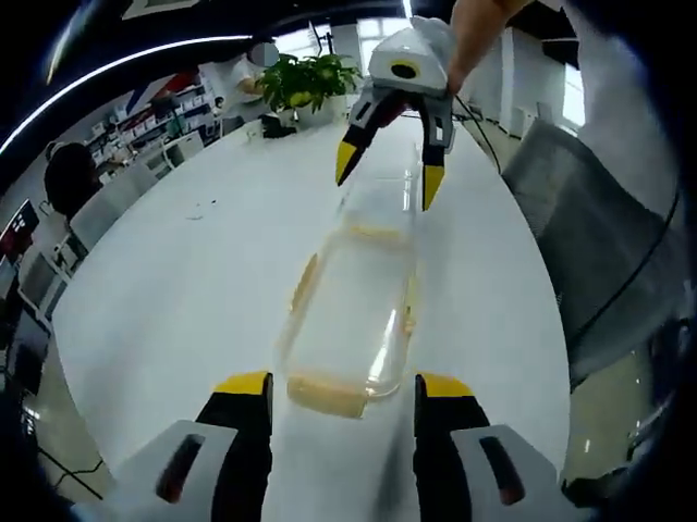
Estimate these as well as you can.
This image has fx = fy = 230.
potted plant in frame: True
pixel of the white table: (196, 283)
